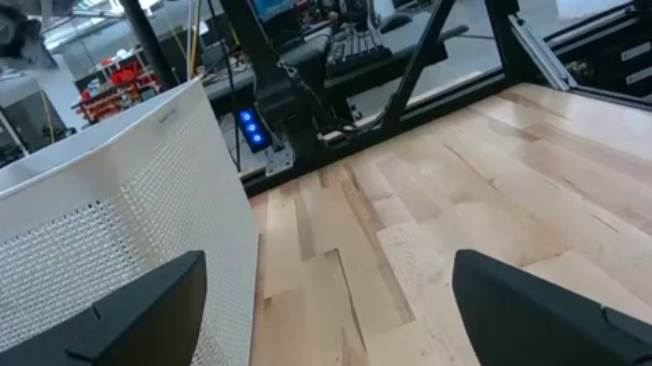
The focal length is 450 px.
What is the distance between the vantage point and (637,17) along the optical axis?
0.76 metres

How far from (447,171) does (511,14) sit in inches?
12.87

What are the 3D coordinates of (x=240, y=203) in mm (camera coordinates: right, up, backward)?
(-107, -26, -553)

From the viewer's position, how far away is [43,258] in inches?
9.99

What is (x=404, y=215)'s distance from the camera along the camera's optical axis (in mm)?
515

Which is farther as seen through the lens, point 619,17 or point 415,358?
point 619,17

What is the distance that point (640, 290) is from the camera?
305 millimetres

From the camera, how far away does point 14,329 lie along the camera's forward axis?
0.27 meters

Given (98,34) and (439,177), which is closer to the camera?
(439,177)

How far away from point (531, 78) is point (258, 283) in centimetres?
54.5

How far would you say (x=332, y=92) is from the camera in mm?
1068

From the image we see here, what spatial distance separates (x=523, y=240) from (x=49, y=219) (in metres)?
0.36

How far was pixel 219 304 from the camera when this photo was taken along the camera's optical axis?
0.35 metres

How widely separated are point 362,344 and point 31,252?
0.24 meters

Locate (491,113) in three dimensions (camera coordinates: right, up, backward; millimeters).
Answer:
(243, 103, -690)

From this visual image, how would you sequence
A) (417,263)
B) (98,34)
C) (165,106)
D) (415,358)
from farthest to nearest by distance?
(98,34), (417,263), (165,106), (415,358)

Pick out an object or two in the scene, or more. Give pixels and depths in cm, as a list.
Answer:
- tub wall [50,280]: 26.0 cm

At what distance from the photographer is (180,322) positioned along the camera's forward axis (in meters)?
0.09
